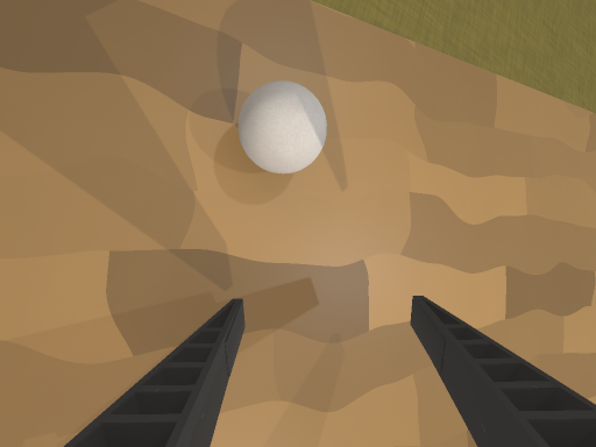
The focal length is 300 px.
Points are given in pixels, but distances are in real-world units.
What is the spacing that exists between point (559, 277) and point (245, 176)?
0.290 meters

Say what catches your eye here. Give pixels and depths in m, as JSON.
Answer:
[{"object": "ball", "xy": [282, 127], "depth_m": 0.125}]

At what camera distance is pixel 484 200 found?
23.3 centimetres

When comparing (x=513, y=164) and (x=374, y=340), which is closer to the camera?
(x=374, y=340)

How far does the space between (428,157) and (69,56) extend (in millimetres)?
211

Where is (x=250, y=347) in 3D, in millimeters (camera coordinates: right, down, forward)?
(-24, 64, 154)

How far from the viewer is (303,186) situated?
0.564ft

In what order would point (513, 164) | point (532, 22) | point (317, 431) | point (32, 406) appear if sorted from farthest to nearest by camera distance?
point (532, 22) > point (513, 164) > point (317, 431) > point (32, 406)

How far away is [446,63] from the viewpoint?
0.743ft

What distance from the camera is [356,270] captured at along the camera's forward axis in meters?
0.182

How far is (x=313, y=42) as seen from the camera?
0.595 ft

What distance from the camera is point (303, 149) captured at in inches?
5.20

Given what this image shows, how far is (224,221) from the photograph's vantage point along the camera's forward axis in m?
0.153

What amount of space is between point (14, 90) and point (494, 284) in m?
0.306

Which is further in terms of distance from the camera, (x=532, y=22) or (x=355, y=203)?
(x=532, y=22)

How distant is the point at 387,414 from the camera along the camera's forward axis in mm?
184

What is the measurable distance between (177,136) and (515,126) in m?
0.270

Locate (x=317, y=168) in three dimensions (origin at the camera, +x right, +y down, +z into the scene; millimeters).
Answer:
(11, -33, 176)
